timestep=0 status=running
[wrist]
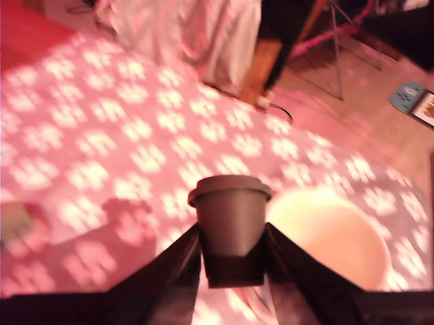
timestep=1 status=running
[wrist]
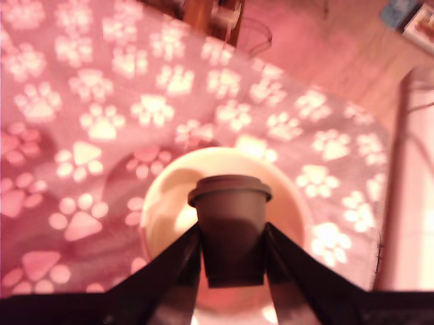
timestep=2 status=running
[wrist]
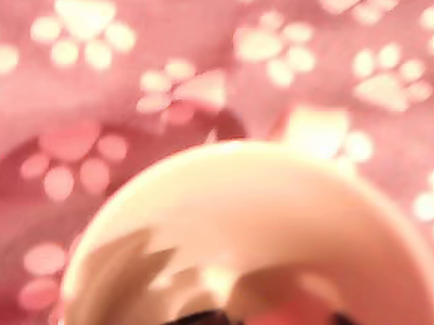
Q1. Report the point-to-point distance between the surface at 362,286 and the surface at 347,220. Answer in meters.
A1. around 0.019 meters

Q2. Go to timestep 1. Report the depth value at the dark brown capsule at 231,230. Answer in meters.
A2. around 0.111 meters

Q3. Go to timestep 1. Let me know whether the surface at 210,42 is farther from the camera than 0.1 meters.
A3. yes

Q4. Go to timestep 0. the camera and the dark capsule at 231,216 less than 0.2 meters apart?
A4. yes

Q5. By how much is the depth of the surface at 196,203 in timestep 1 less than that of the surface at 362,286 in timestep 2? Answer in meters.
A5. 0.043 meters

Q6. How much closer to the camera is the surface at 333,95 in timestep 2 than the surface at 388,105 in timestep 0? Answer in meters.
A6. 1.473 meters

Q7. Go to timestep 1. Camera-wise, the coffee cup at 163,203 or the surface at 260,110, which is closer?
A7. the coffee cup at 163,203

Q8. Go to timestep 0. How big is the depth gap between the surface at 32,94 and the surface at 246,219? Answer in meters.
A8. around 0.222 meters

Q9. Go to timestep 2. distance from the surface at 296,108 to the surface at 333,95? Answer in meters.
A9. around 0.017 meters

